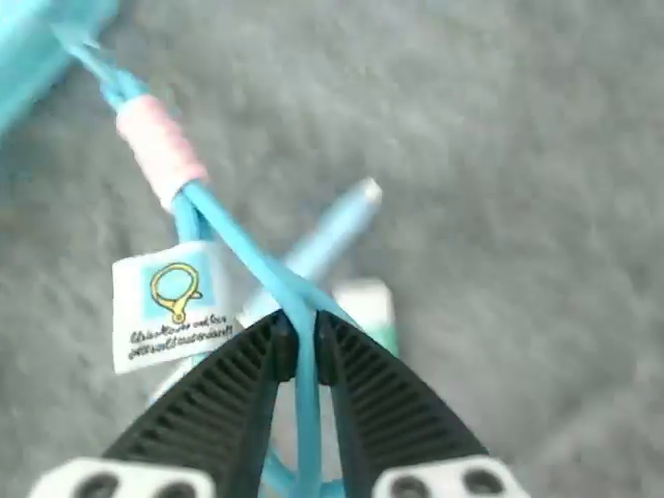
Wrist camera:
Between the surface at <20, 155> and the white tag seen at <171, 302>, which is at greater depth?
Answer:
surface at <20, 155>
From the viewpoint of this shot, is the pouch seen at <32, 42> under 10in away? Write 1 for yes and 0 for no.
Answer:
1
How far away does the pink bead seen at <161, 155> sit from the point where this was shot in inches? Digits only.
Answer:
5.8
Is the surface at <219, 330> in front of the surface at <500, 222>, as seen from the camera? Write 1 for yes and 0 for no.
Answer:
1
